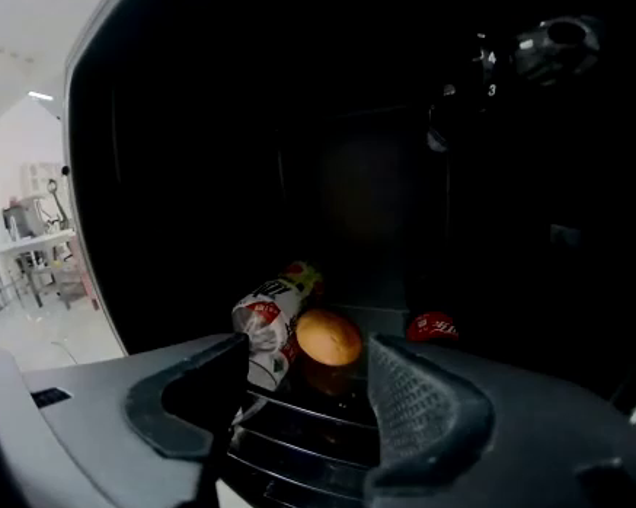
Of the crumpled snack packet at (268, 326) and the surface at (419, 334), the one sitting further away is the crumpled snack packet at (268, 326).
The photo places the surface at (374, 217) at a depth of 36.5 centimeters.
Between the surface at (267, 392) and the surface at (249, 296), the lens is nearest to the surface at (267, 392).
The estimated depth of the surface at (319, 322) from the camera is 26.9 centimeters.
